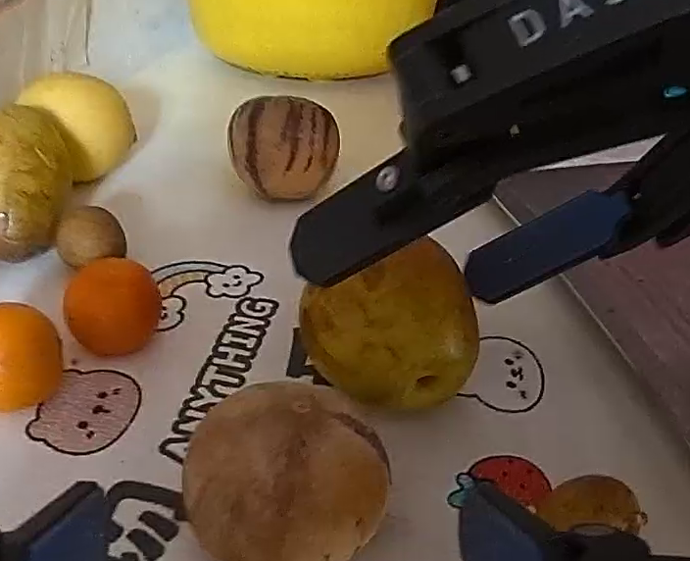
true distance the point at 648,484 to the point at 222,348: 5.6 in
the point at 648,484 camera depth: 7.8 in
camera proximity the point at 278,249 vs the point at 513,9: the point at 513,9
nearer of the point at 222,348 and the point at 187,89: the point at 222,348
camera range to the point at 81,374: 8.7 in
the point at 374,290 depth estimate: 7.7 in
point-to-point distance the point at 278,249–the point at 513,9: 7.6 in
